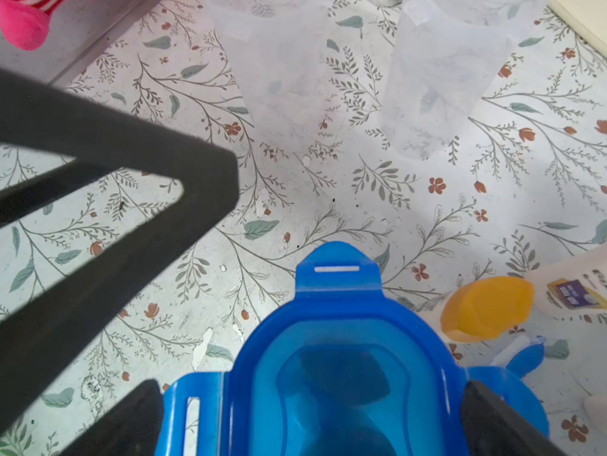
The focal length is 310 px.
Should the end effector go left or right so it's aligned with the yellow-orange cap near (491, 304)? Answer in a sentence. I'm going with right.
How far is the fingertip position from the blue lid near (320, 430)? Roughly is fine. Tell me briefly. Roughly 12 millimetres.
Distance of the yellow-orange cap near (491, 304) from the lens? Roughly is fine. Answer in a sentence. I'd estimate 139 millimetres.
